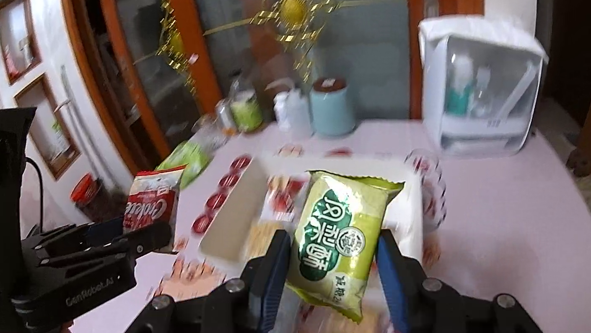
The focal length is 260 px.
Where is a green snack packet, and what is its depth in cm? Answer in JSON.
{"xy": [337, 231], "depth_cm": 11.4}
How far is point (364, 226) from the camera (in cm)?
11.4
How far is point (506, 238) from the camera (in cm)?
36.1
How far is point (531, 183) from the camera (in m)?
0.437
